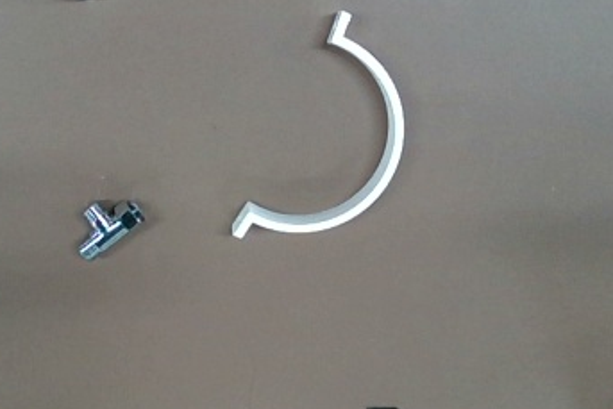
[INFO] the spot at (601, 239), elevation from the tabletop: 0 millimeters
